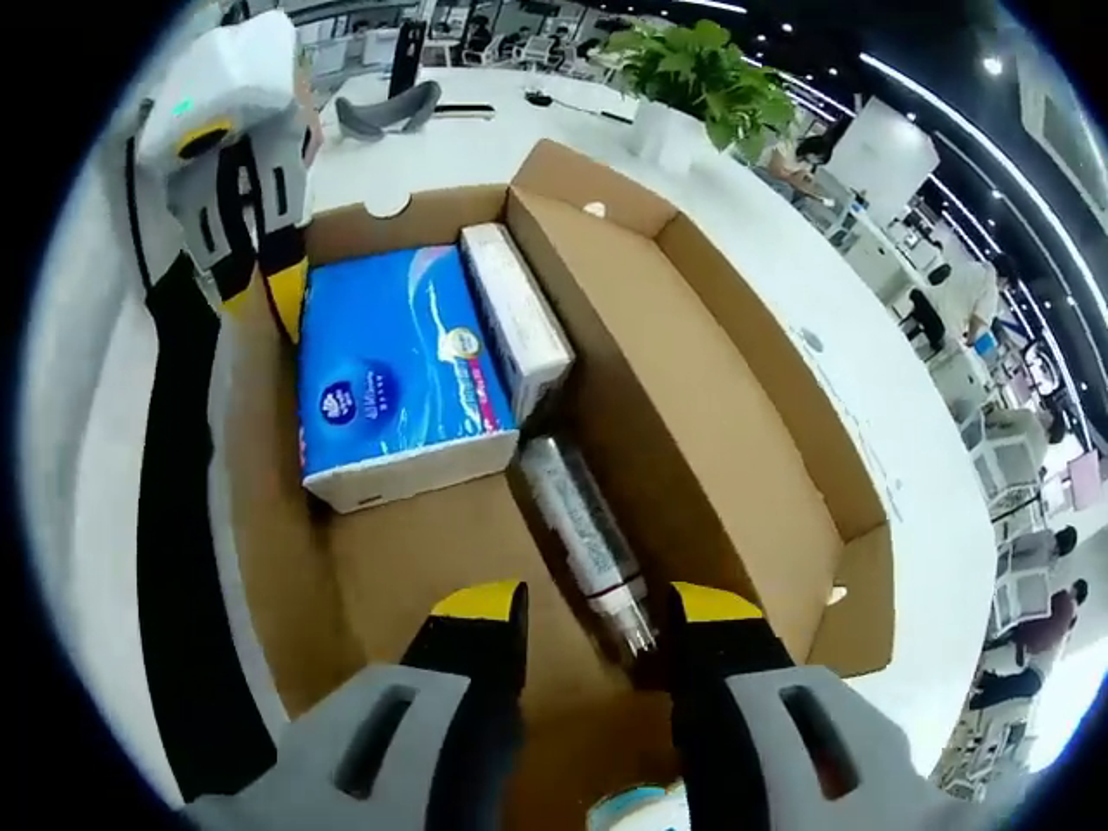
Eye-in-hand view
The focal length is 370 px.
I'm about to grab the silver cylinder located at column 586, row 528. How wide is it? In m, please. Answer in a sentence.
In reality, the silver cylinder located at column 586, row 528 is 0.029 m wide.

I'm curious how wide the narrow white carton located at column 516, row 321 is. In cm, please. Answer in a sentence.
The true width of the narrow white carton located at column 516, row 321 is 3.1 cm.

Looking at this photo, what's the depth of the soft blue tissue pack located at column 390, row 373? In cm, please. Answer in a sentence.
In this image, the depth of the soft blue tissue pack located at column 390, row 373 is roughly 14.0 cm.

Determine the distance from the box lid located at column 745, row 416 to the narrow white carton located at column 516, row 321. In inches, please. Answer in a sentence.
The distance separating the box lid located at column 745, row 416 and the narrow white carton located at column 516, row 321 is roughly 5.1 in.

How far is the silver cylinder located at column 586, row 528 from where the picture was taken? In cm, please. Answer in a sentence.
The silver cylinder located at column 586, row 528 has a depth from the camera of 16.2 cm.

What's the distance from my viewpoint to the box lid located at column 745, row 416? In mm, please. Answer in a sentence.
From the lens, the box lid located at column 745, row 416 is about 185 mm away.

